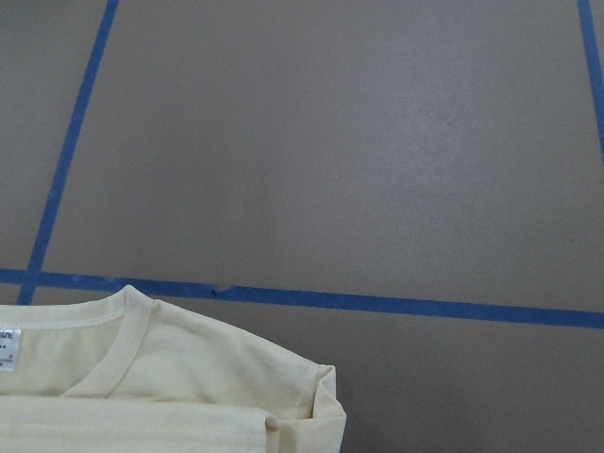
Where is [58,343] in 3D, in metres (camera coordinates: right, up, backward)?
(-0.154, -0.075, -0.274)

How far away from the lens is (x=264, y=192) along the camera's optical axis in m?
0.312

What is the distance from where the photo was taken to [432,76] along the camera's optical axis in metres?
0.341

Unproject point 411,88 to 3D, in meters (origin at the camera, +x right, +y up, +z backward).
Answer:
(0.084, 0.106, -0.339)

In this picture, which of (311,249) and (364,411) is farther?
(311,249)

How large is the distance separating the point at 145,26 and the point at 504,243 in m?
0.334

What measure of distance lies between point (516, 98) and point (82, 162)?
33.1cm

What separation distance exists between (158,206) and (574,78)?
0.329 meters

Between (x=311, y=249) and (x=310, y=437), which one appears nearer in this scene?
(x=310, y=437)

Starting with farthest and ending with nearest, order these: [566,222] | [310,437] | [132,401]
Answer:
[566,222]
[132,401]
[310,437]

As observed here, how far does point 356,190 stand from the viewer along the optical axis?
0.310 m

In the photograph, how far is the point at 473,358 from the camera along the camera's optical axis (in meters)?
0.268

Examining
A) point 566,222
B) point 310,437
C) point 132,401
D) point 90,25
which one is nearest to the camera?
point 310,437

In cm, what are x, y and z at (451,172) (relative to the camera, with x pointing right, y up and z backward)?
(10.6, 3.8, -31.2)

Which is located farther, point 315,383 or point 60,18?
point 60,18

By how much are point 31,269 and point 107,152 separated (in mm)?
98

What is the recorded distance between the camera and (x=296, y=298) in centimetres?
28.5

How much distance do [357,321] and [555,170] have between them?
17.9 centimetres

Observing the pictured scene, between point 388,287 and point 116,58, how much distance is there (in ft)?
0.937

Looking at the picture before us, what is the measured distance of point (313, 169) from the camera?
1.041 feet

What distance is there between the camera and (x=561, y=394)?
0.259 meters

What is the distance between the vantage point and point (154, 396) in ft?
0.868

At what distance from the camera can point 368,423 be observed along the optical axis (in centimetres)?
25.8
